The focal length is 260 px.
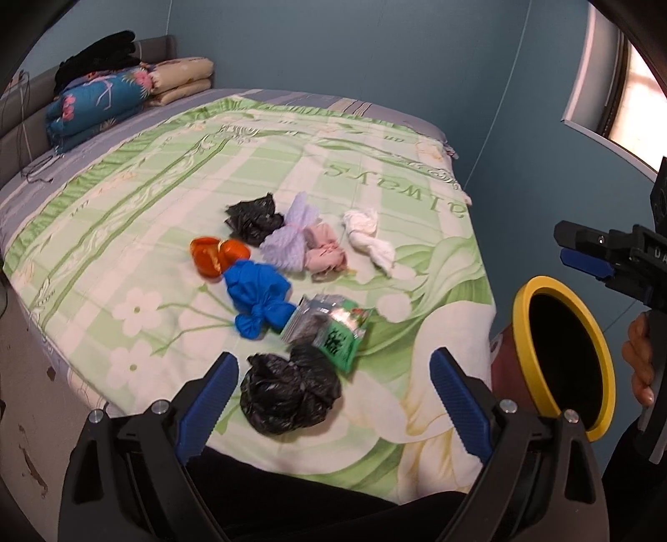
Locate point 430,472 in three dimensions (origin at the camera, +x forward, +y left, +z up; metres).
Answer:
(0.185, -0.094, -0.183)

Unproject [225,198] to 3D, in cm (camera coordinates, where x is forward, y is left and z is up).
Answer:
(42.1, 19.8, 15.6)

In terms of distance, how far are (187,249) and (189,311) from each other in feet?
0.365

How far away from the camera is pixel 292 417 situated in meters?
0.178

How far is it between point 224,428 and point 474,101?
1.860 meters

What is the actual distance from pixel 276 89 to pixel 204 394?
78.43 inches

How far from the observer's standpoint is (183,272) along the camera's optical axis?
0.293 metres

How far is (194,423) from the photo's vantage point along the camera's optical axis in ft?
0.216

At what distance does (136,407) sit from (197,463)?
8.7 centimetres

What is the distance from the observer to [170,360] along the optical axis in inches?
8.44

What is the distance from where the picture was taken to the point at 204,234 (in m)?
0.348

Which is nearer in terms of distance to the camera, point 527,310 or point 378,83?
point 527,310

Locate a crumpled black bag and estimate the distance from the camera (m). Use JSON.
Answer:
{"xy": [289, 390], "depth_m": 0.176}

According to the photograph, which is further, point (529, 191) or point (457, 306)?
point (529, 191)

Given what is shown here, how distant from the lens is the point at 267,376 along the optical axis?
177mm

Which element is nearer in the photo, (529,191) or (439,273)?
(439,273)

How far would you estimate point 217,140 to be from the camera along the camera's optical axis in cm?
58.9

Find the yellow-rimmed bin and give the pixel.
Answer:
(564, 360)

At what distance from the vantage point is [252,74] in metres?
1.343
